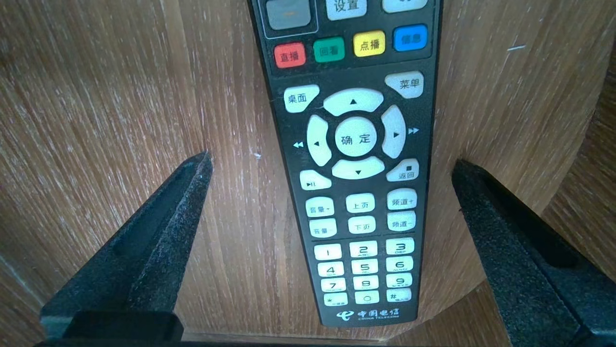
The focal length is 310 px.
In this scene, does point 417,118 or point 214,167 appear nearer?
point 417,118

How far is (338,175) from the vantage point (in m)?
0.11

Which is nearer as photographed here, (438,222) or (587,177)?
(587,177)

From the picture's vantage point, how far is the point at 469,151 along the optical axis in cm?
12.6

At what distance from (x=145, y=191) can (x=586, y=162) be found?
18.4 centimetres

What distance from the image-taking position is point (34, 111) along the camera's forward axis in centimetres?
11.9

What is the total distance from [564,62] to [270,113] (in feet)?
0.34

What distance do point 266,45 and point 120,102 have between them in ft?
0.21

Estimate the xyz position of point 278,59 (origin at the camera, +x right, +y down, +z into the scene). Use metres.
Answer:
(-0.009, -0.034, 0.090)

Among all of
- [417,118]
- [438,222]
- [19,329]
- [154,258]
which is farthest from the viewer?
[19,329]

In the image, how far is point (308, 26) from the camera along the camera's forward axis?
0.280ft

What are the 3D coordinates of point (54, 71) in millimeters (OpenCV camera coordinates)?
(-89, -37, 109)

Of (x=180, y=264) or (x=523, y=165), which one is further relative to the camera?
(x=523, y=165)

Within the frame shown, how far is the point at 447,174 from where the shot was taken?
0.13m

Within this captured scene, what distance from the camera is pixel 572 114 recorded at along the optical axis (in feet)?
0.38

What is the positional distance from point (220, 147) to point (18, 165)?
0.298 feet

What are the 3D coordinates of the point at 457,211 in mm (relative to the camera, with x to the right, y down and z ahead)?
(69, 16, 145)

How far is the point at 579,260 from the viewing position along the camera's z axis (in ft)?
0.25

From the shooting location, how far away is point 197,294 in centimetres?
19.1

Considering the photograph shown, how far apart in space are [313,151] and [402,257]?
0.06m

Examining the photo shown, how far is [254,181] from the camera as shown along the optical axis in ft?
0.45

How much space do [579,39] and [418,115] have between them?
0.06 m

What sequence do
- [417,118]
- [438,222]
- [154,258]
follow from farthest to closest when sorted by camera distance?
1. [438,222]
2. [417,118]
3. [154,258]
